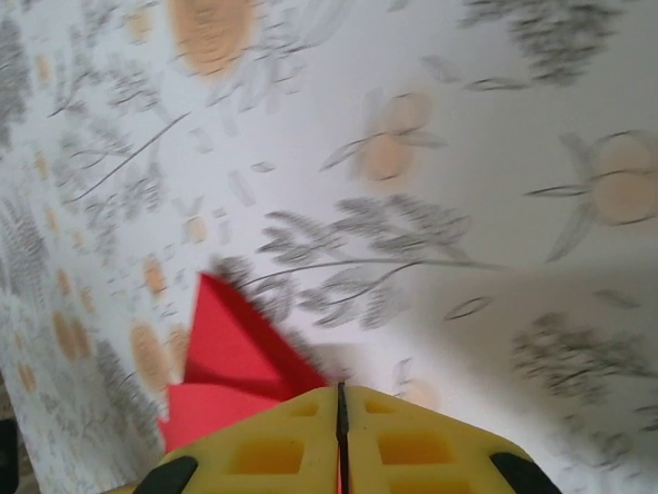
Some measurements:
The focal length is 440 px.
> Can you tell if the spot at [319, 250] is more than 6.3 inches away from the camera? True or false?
False
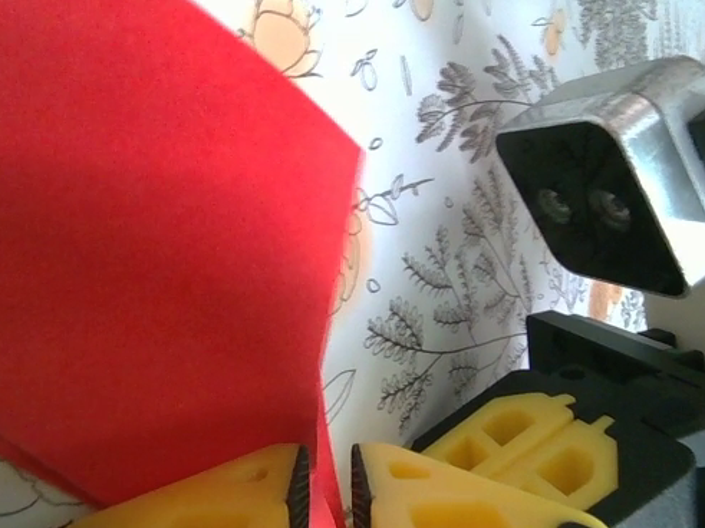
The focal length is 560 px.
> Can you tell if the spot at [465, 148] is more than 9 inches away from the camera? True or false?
False
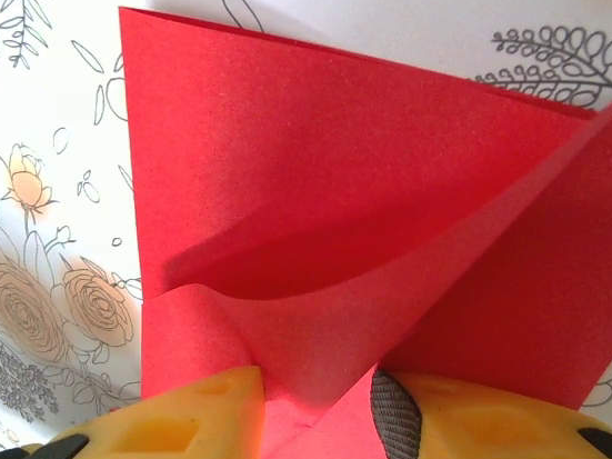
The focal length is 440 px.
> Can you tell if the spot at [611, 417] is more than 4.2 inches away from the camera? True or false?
False
